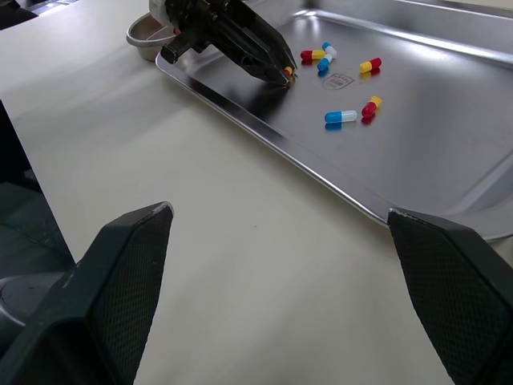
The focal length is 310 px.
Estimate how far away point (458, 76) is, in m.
0.231
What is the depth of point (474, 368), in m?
0.064
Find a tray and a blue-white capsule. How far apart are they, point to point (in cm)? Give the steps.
Tray: pixel (380, 156), depth: about 19.3 cm
Blue-white capsule: pixel (337, 116), depth: about 21.4 cm
Gap across the image: about 3.7 cm
Depth gap = 21.4 - 19.3 = 2.1 cm
Distance = sqrt(gap across the image^2 + depth gap^2) = sqrt(3.7^2 + 2.1^2) = 4.3 cm
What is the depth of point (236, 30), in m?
0.236
